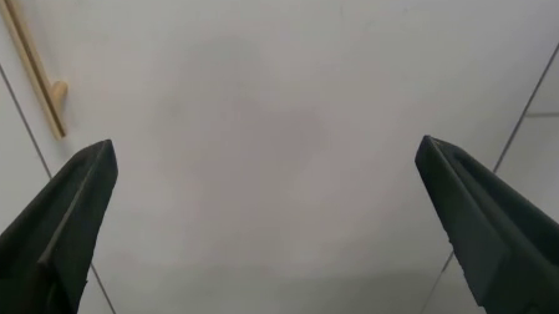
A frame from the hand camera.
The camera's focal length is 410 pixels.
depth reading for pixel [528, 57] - 303mm
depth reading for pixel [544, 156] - 373mm
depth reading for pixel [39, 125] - 287mm
